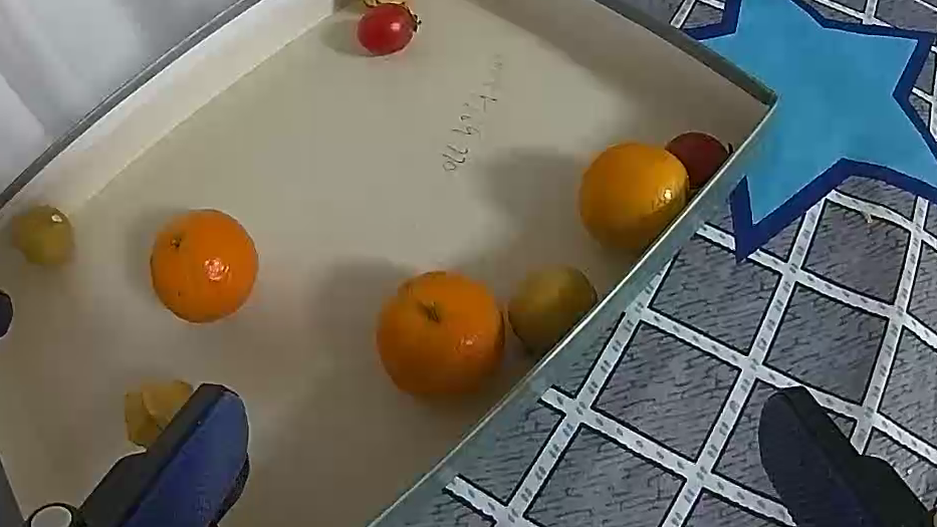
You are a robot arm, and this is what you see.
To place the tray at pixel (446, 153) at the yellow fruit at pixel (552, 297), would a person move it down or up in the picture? down
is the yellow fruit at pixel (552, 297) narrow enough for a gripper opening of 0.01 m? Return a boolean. false
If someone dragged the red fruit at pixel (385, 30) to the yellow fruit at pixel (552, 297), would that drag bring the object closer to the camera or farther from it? closer
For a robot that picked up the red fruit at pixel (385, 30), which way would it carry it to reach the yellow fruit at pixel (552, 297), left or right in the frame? right
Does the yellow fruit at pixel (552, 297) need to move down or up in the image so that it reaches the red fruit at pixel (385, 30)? up
